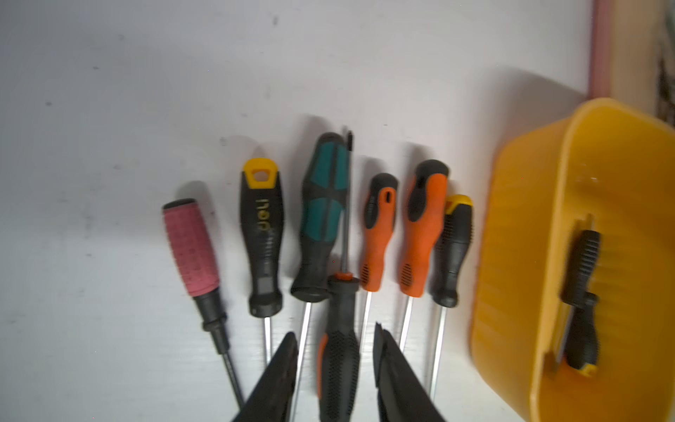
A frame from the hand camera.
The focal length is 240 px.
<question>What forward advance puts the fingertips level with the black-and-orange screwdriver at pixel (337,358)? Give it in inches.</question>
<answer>~1.4 in</answer>
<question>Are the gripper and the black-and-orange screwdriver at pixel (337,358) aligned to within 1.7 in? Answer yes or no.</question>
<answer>no</answer>
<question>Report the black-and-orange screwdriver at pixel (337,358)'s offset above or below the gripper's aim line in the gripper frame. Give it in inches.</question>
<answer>down 2.6 in</answer>
